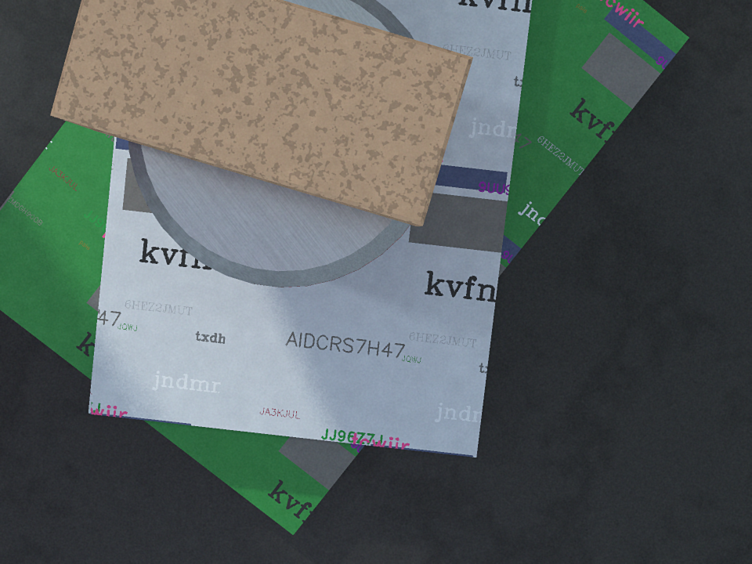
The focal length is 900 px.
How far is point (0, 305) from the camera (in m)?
0.33
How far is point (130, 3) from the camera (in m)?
0.17
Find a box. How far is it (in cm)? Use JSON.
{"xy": [269, 95], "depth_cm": 17.5}
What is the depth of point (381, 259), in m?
0.32
